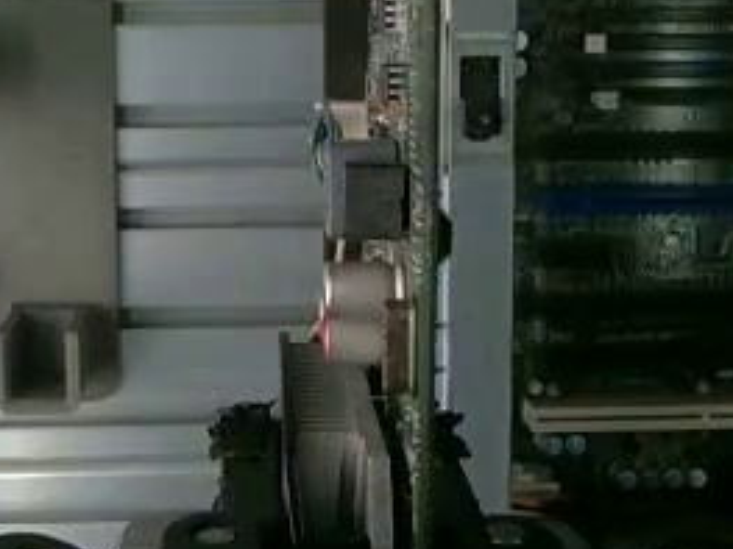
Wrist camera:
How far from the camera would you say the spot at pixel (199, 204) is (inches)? 16.6 in
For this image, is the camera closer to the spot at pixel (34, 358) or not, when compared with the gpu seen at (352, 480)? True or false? false
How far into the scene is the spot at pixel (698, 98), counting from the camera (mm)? 413 mm
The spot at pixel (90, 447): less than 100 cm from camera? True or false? true
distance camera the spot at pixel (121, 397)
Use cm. 43.6 cm
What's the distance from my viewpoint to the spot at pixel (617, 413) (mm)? 429 mm
